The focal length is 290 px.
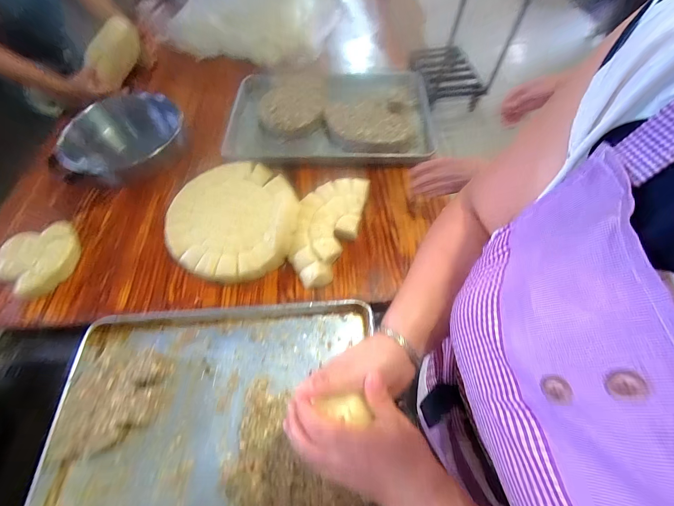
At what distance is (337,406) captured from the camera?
295mm

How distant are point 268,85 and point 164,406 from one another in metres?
0.96

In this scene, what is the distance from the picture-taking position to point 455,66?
214.3 centimetres

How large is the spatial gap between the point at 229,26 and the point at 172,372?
1.26m

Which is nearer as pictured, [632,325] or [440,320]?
[632,325]

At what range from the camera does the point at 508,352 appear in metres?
0.20

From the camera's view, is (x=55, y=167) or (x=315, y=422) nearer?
(x=315, y=422)

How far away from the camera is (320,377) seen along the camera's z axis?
0.30 meters

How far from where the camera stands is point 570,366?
6.71 inches

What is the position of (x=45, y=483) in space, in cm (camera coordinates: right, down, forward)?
(-50.1, 39.6, 49.7)

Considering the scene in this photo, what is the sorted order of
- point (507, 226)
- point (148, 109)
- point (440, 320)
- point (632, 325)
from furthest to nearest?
point (148, 109), point (440, 320), point (507, 226), point (632, 325)

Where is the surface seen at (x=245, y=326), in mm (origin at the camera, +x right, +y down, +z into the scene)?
(-204, 164, 646)

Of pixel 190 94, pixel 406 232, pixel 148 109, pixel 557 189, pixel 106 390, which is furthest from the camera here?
pixel 190 94

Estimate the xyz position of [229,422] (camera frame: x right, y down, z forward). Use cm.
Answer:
(-20.8, 32.8, 55.9)

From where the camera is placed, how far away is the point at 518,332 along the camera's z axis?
200mm

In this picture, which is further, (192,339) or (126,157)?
(126,157)

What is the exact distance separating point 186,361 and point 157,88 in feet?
3.58

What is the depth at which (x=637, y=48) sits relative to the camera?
0.16 metres

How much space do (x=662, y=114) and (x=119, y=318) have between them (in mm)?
821

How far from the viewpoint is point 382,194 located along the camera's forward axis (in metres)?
0.78

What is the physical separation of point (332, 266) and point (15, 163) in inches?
54.23

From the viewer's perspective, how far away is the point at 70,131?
790 mm

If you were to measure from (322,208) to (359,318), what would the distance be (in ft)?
0.89
